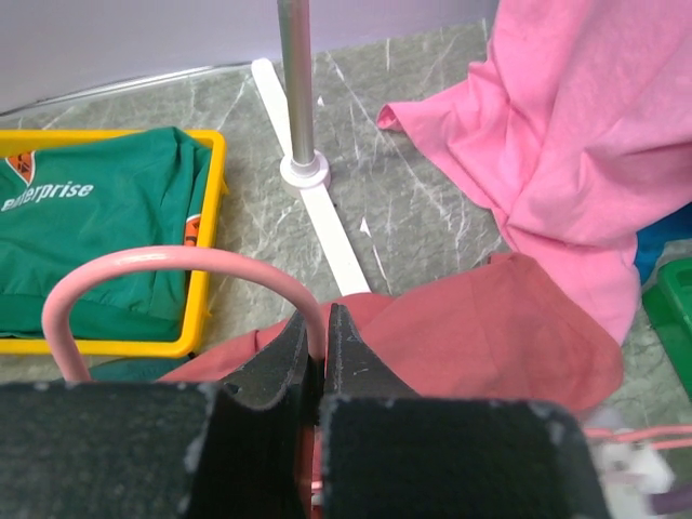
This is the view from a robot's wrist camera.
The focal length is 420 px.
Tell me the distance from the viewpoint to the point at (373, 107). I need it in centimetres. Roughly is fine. Maybe 56 centimetres.
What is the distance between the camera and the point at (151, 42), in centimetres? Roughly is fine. Looks like 55 centimetres.
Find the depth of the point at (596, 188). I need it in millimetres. The depth is 405 millimetres.
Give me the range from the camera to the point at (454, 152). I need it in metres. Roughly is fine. I'd estimate 0.51 metres.
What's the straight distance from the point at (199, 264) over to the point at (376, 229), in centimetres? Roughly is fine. It's about 40 centimetres.
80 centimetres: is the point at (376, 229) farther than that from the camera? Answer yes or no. no
